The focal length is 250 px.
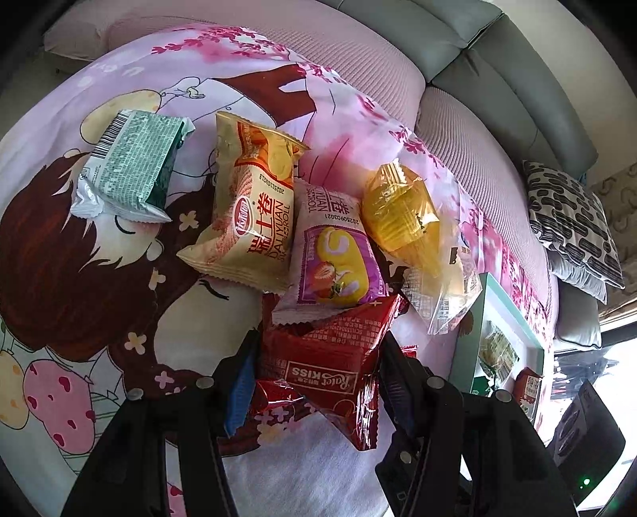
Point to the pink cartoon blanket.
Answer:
[100, 278]

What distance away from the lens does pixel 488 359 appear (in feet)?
0.632

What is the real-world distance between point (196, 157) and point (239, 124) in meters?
0.039

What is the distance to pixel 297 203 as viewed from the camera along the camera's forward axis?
0.459 feet

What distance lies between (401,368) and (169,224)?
141mm

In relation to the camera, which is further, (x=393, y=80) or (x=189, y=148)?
(x=393, y=80)

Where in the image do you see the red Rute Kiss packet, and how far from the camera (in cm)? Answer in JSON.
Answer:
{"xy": [331, 368], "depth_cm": 9.4}

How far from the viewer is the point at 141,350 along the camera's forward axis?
100mm

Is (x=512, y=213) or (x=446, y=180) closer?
(x=446, y=180)

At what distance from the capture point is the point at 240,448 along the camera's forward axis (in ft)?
0.355

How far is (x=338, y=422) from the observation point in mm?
92

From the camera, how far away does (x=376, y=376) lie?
99 millimetres

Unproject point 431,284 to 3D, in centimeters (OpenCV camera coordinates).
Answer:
(7.2, 0.7, 14.4)

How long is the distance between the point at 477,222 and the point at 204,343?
0.351 metres

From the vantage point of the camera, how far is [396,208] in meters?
0.123

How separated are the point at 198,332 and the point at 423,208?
139 millimetres

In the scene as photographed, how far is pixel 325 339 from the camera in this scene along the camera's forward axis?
98 mm

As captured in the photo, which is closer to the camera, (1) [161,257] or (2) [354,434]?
(2) [354,434]

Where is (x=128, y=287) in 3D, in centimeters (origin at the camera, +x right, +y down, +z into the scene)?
(-10.3, 0.8, 10.4)
